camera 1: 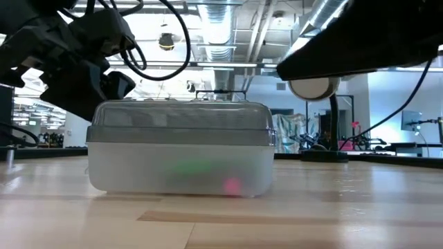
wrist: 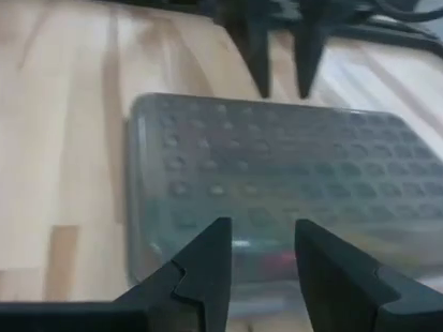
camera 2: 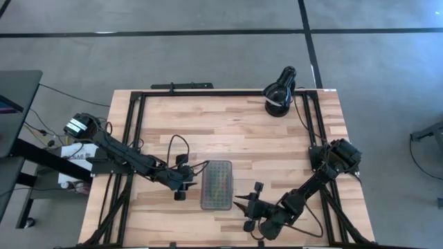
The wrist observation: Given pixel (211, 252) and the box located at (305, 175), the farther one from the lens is the box located at (305, 175).
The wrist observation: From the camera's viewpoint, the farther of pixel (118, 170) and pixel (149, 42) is pixel (149, 42).
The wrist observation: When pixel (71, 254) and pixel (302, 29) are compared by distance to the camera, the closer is pixel (71, 254).
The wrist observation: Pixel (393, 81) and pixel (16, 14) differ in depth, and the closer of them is pixel (16, 14).
